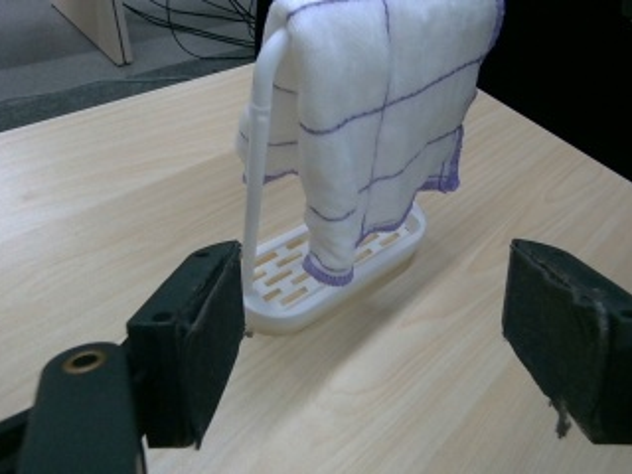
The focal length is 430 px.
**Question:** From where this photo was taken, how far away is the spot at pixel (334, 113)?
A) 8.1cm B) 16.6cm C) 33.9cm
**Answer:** B

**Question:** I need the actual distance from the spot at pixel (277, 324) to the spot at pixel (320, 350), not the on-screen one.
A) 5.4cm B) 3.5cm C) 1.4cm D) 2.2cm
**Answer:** B

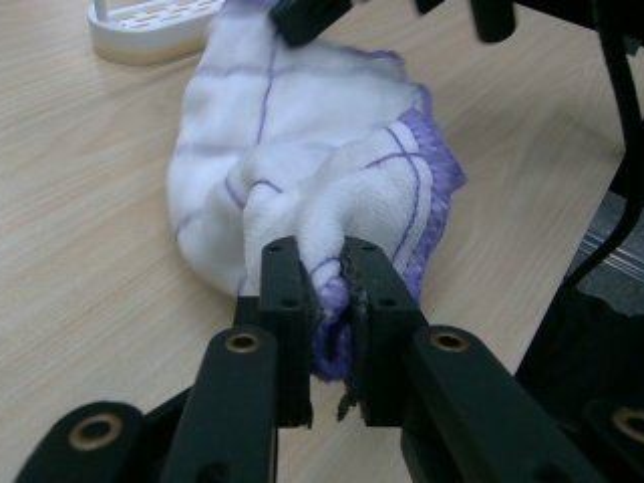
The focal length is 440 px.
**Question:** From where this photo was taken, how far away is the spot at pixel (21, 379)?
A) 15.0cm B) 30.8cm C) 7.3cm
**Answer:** A

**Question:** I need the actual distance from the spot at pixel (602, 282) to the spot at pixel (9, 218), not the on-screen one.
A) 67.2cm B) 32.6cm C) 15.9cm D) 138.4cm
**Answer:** D

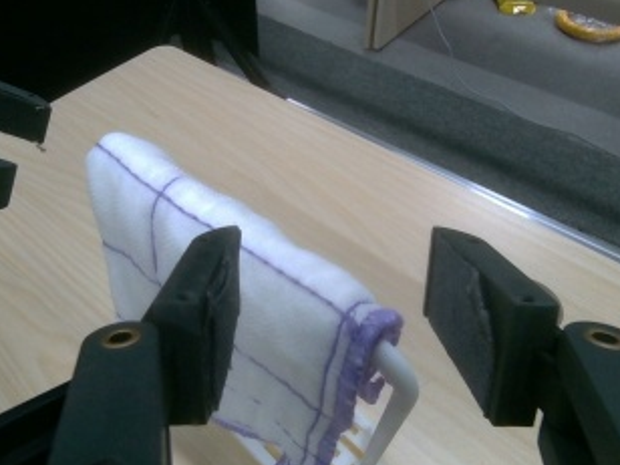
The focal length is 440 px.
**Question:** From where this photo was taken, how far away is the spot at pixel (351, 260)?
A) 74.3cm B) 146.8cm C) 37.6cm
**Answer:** C

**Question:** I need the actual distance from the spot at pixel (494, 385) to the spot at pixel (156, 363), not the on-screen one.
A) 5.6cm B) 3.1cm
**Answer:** A

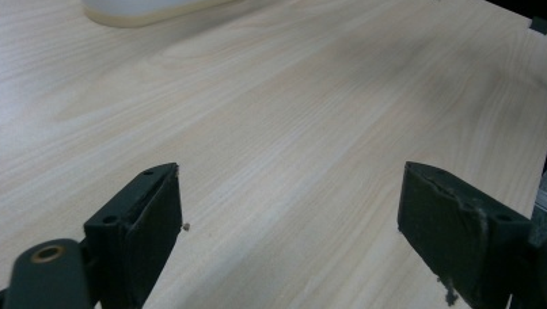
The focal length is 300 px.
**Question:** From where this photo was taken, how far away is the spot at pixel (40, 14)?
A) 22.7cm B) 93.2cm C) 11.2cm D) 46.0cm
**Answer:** A

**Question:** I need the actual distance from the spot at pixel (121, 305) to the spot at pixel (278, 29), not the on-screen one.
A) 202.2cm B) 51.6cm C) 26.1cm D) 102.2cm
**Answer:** C

